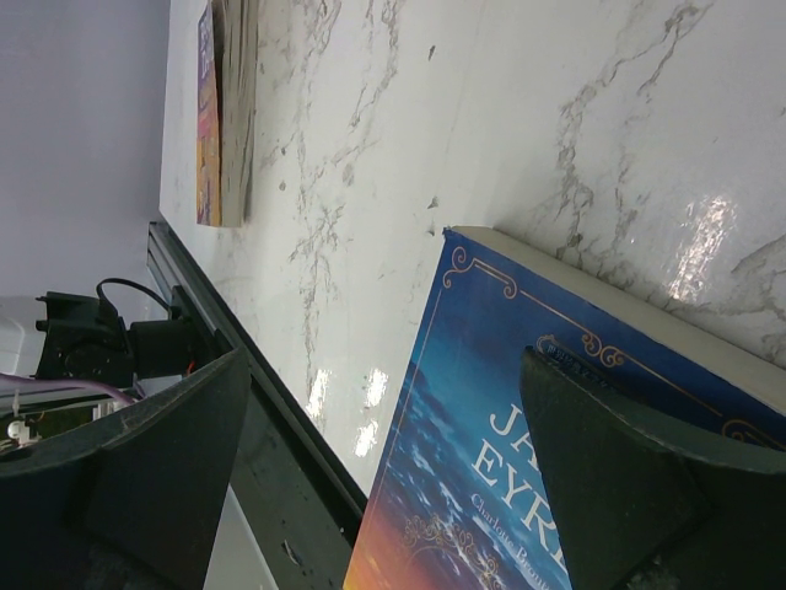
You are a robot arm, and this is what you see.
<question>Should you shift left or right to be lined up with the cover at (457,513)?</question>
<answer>Right.</answer>
